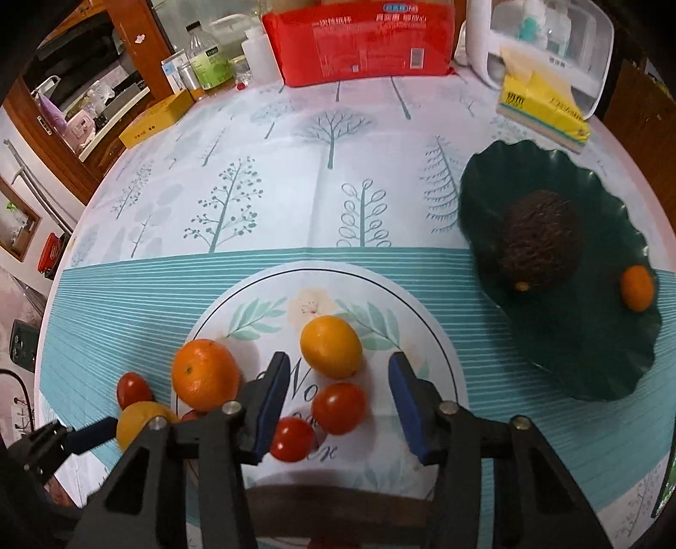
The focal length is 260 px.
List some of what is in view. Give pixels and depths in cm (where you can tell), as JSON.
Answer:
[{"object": "tree-printed cloth", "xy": [330, 168], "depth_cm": 21.7}, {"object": "yellow box", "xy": [156, 120], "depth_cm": 34.5}, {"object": "red package", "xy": [359, 42]}, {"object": "orange", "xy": [206, 374], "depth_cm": 12.4}, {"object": "green dish", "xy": [549, 202], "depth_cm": 10.6}]

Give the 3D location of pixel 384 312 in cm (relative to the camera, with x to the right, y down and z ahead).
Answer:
(2.8, 1.4, 15.8)

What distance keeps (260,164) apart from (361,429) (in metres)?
0.254

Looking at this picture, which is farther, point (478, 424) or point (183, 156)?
point (183, 156)

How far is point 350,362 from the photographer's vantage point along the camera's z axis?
0.130m

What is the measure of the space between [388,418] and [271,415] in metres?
0.077

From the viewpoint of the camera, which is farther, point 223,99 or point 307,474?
point 223,99

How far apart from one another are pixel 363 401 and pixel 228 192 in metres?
0.222

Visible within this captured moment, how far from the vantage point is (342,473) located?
12.2 centimetres

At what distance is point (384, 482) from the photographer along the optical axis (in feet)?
0.382

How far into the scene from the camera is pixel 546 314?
132mm

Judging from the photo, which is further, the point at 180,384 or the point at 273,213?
the point at 273,213

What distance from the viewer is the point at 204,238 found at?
0.206 meters

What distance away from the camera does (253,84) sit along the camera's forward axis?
1.194 feet

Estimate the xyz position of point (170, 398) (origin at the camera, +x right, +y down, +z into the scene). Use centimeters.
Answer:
(-12.7, 8.1, 15.2)

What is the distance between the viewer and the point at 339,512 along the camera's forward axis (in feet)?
0.294

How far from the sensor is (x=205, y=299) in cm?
18.0

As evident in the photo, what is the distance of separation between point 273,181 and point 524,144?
0.813ft
